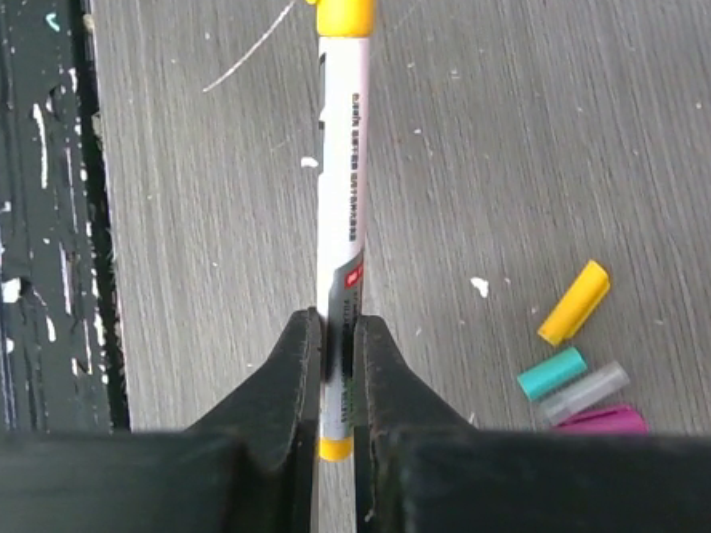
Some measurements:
What's the camera depth reading for point (176,509) (cm)?
Roughly 3.6 centimeters.
If you measured from the camera, would point (50,101) or point (658,360) be closer?
Point (658,360) is in front.
Need depth of point (348,7) from the camera. [cm]
Roughly 11.5 centimeters.
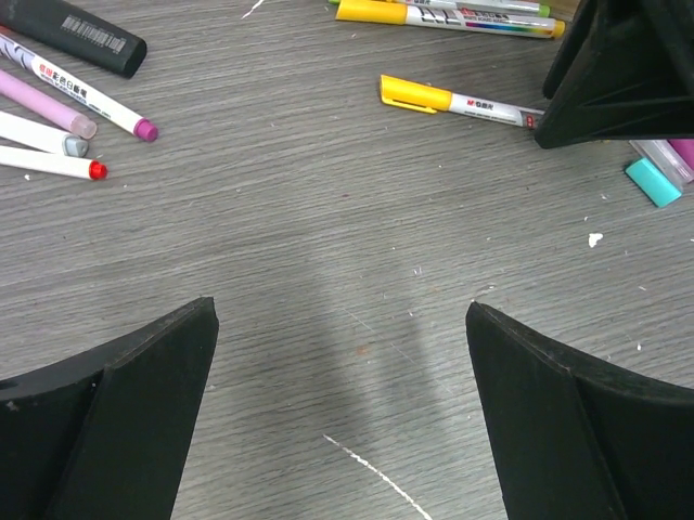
What's the camera depth reading for the black marker located at (76,33) (cm)?
Roughly 22.3 centimeters.
If you measured from the camera, would point (335,421) or point (180,345) be closer?
Point (180,345) is in front.
Need depth of point (572,319) from the camera. [cm]
Roughly 22.8 centimeters.
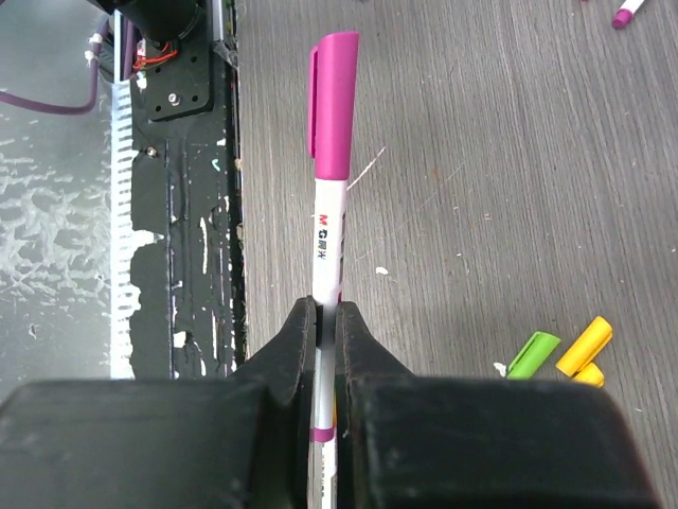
What's the camera depth reading for the pen located at (327,212) (cm)?
Roughly 13.1 centimeters.
If you measured from the camera, would point (297,463) or point (567,239) be closer?
Point (297,463) is in front.
Need depth of point (371,203) from the camera. [cm]
Roughly 32.5 centimeters.
